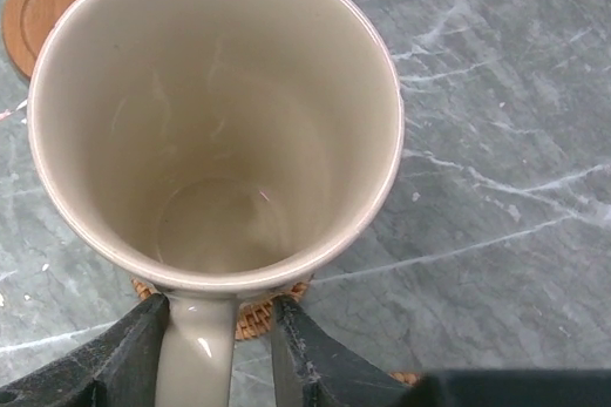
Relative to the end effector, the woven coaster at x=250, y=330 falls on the right.
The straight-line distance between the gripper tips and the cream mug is 2.8 in.
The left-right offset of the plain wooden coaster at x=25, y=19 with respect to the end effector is 4.5 in left.
